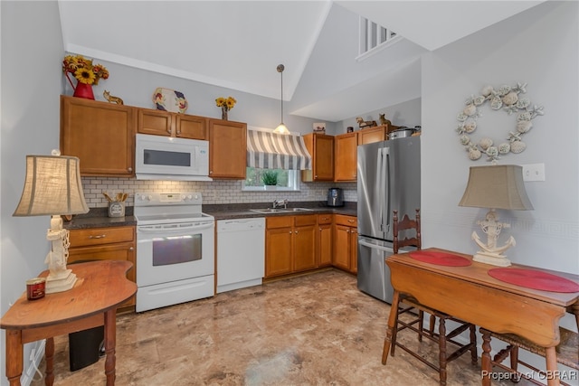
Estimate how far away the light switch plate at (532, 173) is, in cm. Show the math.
Opposite edges: (522, 172), (545, 172)
True size ≈ 15.7 cm
Size in pixels = 545 − 522 = 23 px
Focal length ≈ 260 px
Distance from the camera = focal length × true size ÷ size in pixels = 260 × 15.7 ÷ 23 = 177.5 cm
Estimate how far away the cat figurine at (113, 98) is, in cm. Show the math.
Opposite edges: (102, 92), (123, 104)
True size ≈ 28.2 cm
Size in pixels = √((123 − 102)² + (104 − 92)²) = 24 px
Distance from the camera = focal length × true size ÷ size in pixels = 260 × 28.2 ÷ 24 = 305.5 cm
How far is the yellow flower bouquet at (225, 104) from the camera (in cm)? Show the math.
Opposite edges: (215, 102), (236, 102)
True size ≈ 30.7 cm
Size in pixels = 236 − 215 = 21 px
Distance from the camera = focal length × true size ÷ size in pixels = 260 × 30.7 ÷ 21 = 380.1 cm
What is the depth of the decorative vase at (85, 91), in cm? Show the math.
Opposite edges: (73, 94), (94, 97)
True size ≈ 23.8 cm
Size in pixels = √((94 − 73)² + (97 − 94)²) = 21 px
Distance from the camera = focal length × true size ÷ size in pixels = 260 × 23.8 ÷ 21 = 294.7 cm
